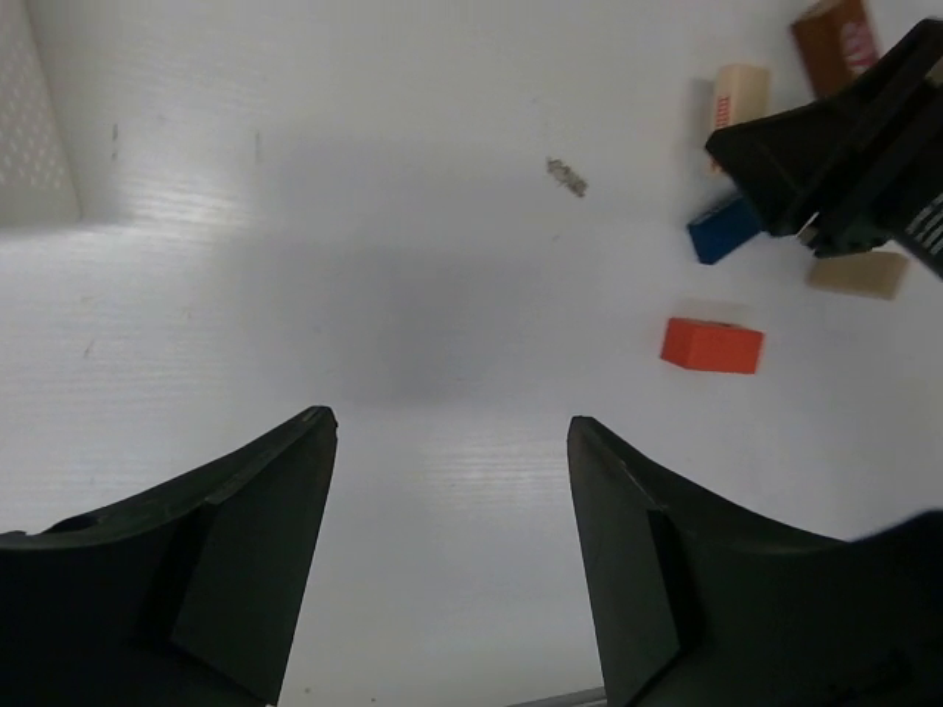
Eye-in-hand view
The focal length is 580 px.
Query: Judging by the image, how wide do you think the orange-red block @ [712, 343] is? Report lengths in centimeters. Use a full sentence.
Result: A gripper closing on the orange-red block @ [712, 343] needs an opening of about 3.1 cm.
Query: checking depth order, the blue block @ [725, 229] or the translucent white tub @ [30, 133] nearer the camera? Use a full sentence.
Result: When the blue block @ [725, 229] and the translucent white tub @ [30, 133] are compared by distance to the camera, the closer is the translucent white tub.
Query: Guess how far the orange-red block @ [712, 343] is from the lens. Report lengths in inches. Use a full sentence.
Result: The orange-red block @ [712, 343] lies at roughly 14.9 in from the camera.
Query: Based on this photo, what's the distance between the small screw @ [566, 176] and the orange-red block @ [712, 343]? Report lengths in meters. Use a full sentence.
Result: The actual distance between the small screw @ [566, 176] and the orange-red block @ [712, 343] is close to 0.145 m.
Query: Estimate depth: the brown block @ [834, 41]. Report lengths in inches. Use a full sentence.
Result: The range from the camera to the brown block @ [834, 41] is 14.1 in.
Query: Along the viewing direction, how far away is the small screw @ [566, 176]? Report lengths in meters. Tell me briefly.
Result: The depth of the small screw @ [566, 176] is 0.348 m.
